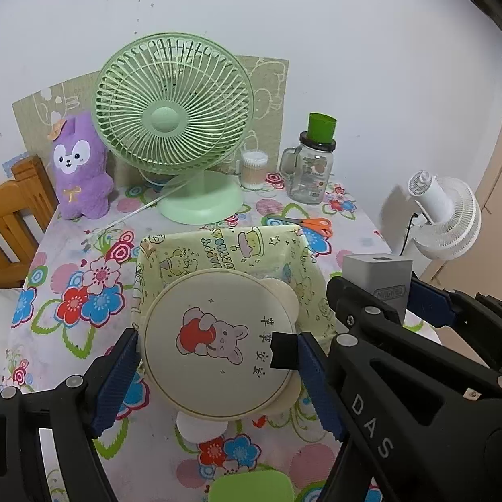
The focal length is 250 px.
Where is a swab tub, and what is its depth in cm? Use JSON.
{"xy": [254, 169], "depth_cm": 47.5}
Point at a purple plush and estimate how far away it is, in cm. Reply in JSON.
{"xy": [81, 167], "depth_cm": 39.1}
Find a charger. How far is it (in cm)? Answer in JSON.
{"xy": [374, 281], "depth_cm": 10.5}
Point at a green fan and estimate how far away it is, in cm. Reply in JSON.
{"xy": [173, 123], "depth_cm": 25.9}
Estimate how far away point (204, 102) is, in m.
0.241
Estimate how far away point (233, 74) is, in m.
0.223
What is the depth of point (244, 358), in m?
0.106
